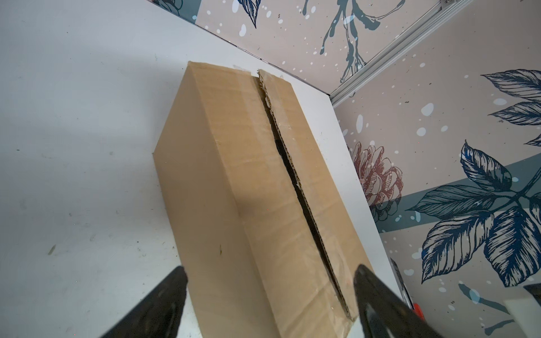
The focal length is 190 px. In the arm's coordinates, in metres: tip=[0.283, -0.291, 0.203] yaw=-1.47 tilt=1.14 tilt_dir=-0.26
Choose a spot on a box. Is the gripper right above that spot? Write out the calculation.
Box: pixel (271, 251)
Going straight down, the gripper lands at: (168, 284)
Error right in the image ≈ 0.026 m
Error up in the image ≈ 0.014 m
Image right, in the arm's axes = (cos(yaw), sin(yaw)) = (cos(-1.47), sin(-1.47)) = (0.101, -0.995)
Image up, in the arm's axes = (-sin(yaw), cos(yaw)) = (0.995, 0.101)
Move = error right × image right + error up × image up = 0.026 × (0.101, -0.995) + 0.014 × (0.995, 0.101) = (0.017, -0.024) m
New position = tip + move = (0.283, -0.291) + (0.017, -0.024) = (0.300, -0.315) m
Length of the move = √(0.017² + (-0.024)²) = 0.029 m
Lined up (within 0.02 m)? 0.029 ≥ 0.02, so no
